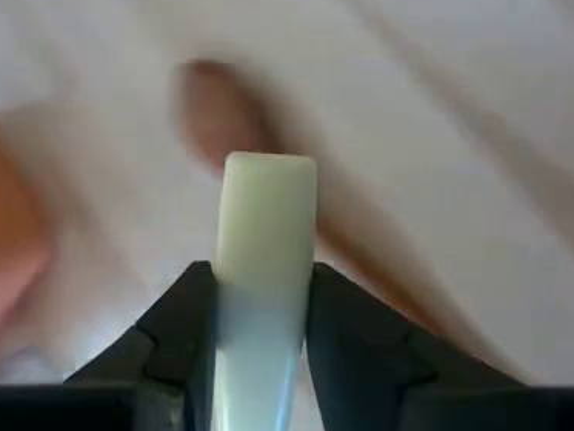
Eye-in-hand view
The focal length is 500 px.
Input: In terms of distance to the camera, which is greater: the pale knife handle at 266,248 or pixel 116,96?
Output: Pixel 116,96.
Input: In terms of distance to the camera, which is greater: pixel 250,214 or pixel 520,280?
Output: Pixel 520,280.
Input: In terms of distance to the camera, which is greater: pixel 363,187 or pixel 248,208?
Output: Pixel 363,187.
Input: In terms of distance to the camera, which is greater: pixel 445,331 or pixel 271,416?
Output: Pixel 445,331.
Input: If you measured straight from pixel 271,416 to the pale knife handle at 266,248 with a ruler, what would you get, in cm?
Output: 3.6 centimetres.
Input: Please determine how far apart pixel 363,187 and pixel 445,331 are. (Unit: cm)
Output: 6.7 centimetres.
